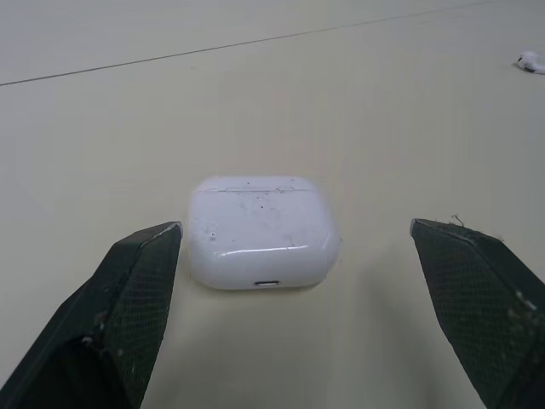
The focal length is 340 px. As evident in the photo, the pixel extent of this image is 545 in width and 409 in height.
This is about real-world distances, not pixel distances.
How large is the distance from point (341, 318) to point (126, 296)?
0.071 m

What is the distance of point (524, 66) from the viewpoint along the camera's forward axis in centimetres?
27.6

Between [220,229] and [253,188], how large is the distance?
0.021 m

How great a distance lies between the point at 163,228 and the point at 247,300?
0.039 meters

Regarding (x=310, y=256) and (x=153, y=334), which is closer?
(x=153, y=334)

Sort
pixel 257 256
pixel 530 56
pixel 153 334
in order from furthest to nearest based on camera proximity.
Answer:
pixel 530 56 → pixel 257 256 → pixel 153 334

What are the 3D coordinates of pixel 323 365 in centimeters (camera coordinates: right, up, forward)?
(1.4, -4.7, 9.7)

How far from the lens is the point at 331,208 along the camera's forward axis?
5.49 inches

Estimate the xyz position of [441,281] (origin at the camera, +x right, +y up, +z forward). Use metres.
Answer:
(0.042, -0.019, 0.083)

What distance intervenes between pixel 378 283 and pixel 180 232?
0.068 m

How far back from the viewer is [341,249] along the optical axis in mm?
128

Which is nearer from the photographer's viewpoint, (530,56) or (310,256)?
(310,256)

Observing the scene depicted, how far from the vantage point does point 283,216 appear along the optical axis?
0.114 metres

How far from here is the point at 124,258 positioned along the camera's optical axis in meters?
0.068

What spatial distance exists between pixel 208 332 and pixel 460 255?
0.071 meters

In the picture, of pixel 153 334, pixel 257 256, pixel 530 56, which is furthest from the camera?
pixel 530 56

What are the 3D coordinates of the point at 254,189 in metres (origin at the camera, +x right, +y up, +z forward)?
(-0.007, 0.005, 0.120)

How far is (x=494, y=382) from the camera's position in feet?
0.209

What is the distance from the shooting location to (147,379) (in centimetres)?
7.0

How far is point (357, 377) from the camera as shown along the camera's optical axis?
0.306ft

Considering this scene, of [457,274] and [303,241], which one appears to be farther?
[303,241]

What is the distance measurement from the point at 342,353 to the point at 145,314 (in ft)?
0.199

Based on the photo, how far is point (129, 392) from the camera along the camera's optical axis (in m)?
0.062
